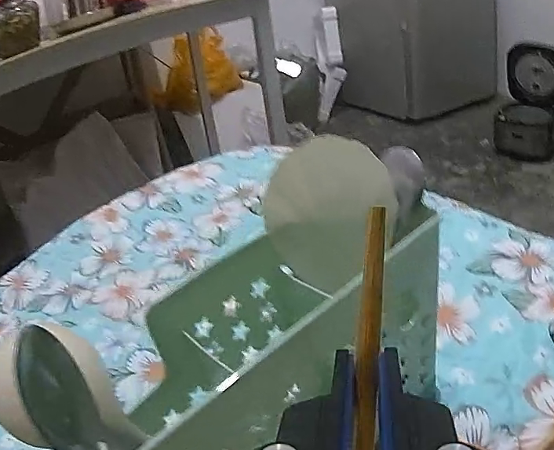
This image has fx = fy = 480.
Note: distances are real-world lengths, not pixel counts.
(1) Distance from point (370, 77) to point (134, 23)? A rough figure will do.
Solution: It comes to 160 centimetres.
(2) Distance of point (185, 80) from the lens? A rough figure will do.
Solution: That's 178 centimetres.
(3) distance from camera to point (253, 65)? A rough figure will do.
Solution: 204 centimetres or so.
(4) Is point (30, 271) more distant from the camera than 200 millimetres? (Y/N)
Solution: Y
